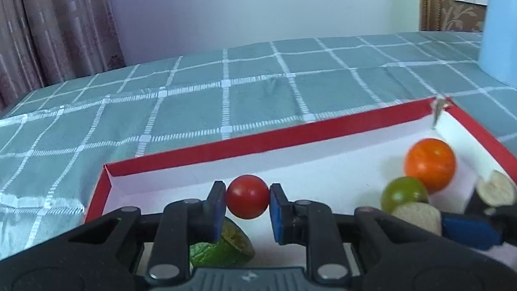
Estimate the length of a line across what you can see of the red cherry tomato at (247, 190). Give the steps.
Real size ≈ 2.3 cm
Edge pixels: (247, 174), (247, 219)
Apparent size = 219 - 174 = 45 px
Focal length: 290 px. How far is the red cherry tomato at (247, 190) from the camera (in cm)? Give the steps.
Depth = focal length * real size / apparent size = 290 * 2.3 / 45 = 14.8 cm
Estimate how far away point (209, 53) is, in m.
0.541
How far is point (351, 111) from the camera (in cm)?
31.3
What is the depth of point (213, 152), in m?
0.230
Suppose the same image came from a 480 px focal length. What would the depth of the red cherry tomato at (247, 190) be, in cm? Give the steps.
Depth = focal length * real size / apparent size = 480 * 2.3 / 45 = 24.5 cm
